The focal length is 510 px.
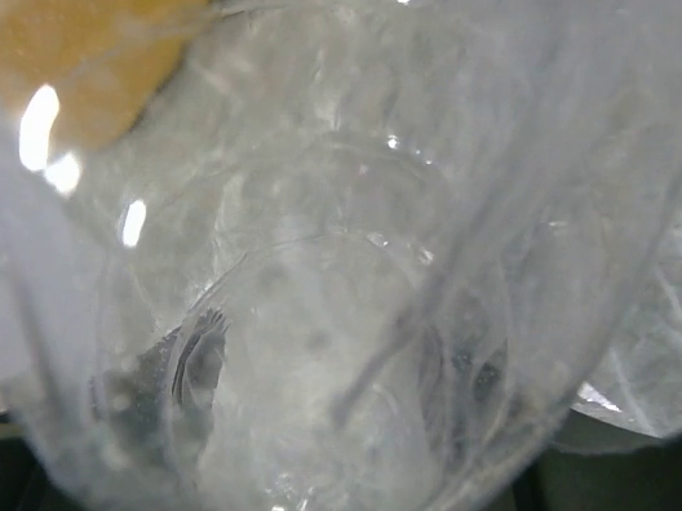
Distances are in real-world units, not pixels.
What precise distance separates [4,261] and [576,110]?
1.096ft

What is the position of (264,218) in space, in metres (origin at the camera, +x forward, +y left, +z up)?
(0.286, 0.043, 0.021)

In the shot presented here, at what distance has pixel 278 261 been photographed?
0.916ft

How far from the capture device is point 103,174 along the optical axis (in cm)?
30.4

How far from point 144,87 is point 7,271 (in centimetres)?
13.8

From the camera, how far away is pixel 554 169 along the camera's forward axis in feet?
0.85

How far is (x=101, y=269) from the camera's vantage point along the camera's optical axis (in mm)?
304

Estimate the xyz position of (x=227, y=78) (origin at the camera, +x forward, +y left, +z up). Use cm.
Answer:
(28.8, 6.4, 10.1)

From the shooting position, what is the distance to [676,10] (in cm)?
21.0

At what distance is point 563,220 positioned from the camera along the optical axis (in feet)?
0.85

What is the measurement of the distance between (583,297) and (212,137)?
0.718 ft

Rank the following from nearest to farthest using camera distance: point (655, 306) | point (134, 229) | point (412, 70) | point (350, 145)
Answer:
point (655, 306) < point (412, 70) < point (350, 145) < point (134, 229)

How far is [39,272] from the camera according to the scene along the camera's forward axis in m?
0.30

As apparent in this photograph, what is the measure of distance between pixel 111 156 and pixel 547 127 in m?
0.25

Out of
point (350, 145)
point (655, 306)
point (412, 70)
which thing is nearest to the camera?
point (655, 306)

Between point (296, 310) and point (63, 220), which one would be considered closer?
point (296, 310)

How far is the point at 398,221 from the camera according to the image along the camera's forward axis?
276 millimetres

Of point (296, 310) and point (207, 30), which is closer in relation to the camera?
point (296, 310)

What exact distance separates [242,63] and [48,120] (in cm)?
12.7

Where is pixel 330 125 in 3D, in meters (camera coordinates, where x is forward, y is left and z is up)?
(0.278, 0.006, 0.071)

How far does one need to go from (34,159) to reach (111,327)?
11.5cm

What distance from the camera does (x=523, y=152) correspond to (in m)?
0.26
